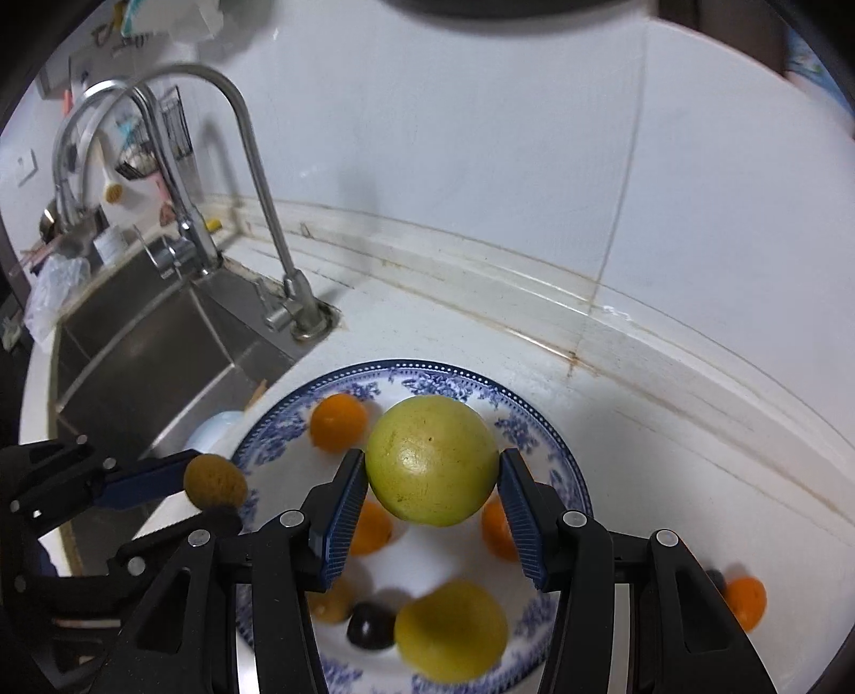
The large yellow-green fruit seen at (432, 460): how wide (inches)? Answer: 2
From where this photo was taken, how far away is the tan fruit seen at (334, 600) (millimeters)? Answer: 120
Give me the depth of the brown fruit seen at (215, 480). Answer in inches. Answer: 4
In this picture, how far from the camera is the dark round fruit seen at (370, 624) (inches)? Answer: 4
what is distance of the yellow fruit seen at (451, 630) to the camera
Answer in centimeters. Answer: 10
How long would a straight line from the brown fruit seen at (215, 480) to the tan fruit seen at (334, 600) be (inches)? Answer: 3
